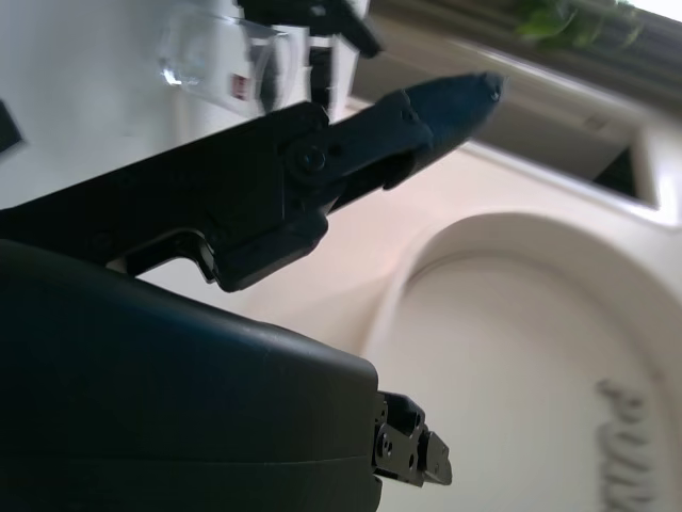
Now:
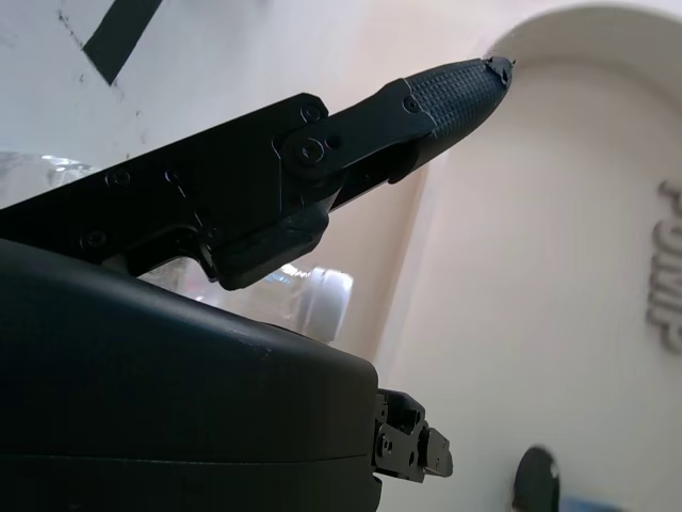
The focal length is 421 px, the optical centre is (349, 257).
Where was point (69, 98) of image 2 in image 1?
out of view
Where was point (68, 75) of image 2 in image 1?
out of view
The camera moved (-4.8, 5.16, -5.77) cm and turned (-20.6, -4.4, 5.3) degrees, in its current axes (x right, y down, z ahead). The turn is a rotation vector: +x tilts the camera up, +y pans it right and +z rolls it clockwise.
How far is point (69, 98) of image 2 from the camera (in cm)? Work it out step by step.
In image 1: out of view, so can't triangulate
Estimated depth ≈ 23.7 cm
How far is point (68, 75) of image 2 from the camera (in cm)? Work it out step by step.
In image 1: out of view, so can't triangulate
Estimated depth ≈ 23.3 cm
